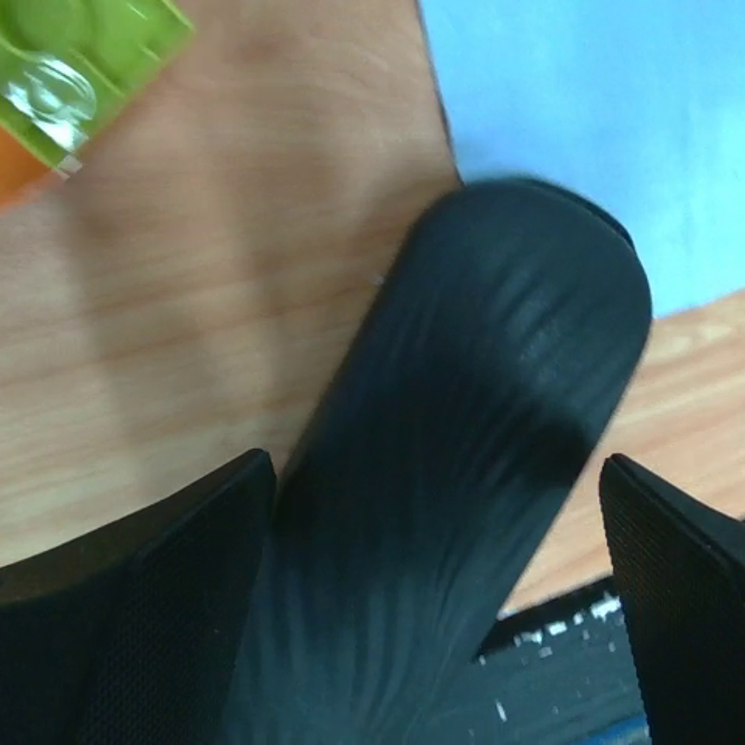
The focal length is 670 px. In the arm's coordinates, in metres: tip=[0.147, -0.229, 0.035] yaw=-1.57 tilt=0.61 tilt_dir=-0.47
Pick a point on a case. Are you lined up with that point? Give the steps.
Case: at (464, 421)
Where the gripper would land, going straight down: (427, 454)
Gap right in the picture ≈ 0.008 m
Gap up in the picture ≈ 0.008 m
Picture right, in the arm's axes = (cos(yaw), sin(yaw)) = (cos(-1.57), sin(-1.57)) = (0.001, -1.000)
Picture up, in the arm's axes = (-sin(yaw), cos(yaw)) = (1.000, 0.001)
Move = gap right · picture right + gap up · picture up = 0.008 · (0.001, -1.000) + 0.008 · (1.000, 0.001) = (0.008, -0.008) m
Target = tip + move = (0.147, -0.229) + (0.008, -0.008) = (0.155, -0.237) m
Distance to move = √(0.008² + (-0.008)²) = 0.011 m
Lined up (within 0.02 m)? 0.011 < 0.02, so yes
